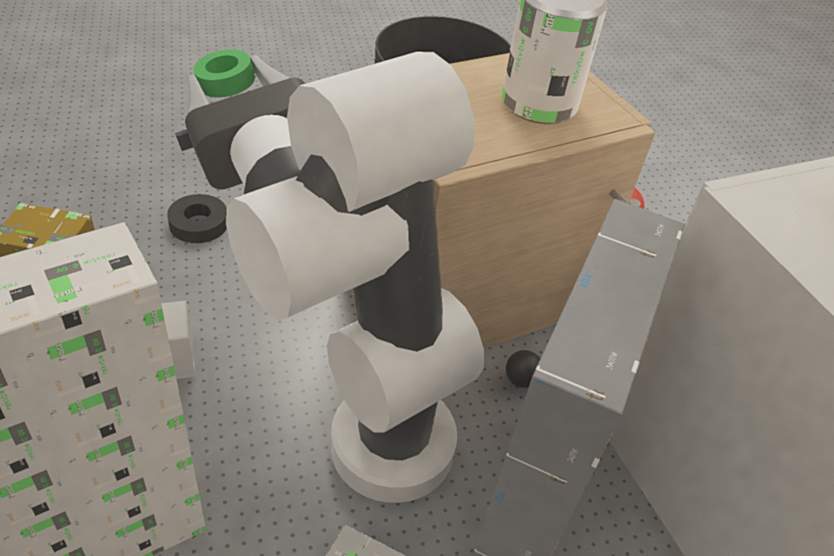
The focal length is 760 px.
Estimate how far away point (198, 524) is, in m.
0.65
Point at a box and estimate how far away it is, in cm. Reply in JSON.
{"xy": [580, 383], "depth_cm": 46.0}
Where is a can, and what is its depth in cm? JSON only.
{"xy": [551, 57], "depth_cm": 65.7}
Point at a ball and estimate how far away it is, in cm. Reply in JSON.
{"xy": [521, 367], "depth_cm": 78.4}
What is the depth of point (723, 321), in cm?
58.4
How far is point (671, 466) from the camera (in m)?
0.68
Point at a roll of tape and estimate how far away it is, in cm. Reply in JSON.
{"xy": [225, 81], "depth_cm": 70.2}
